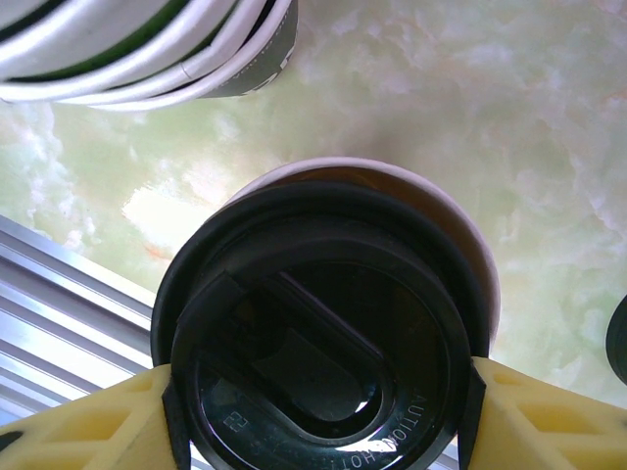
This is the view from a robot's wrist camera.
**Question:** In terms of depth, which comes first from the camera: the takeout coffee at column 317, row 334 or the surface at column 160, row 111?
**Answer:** The takeout coffee at column 317, row 334

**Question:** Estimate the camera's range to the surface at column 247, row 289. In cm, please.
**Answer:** 7.9 centimetres

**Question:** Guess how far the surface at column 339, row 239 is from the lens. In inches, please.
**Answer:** 3.1 inches

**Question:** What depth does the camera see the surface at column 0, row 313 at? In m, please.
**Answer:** 0.239 metres

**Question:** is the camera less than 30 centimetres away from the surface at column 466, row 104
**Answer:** Yep

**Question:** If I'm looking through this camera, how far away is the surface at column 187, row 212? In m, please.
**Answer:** 0.216 metres

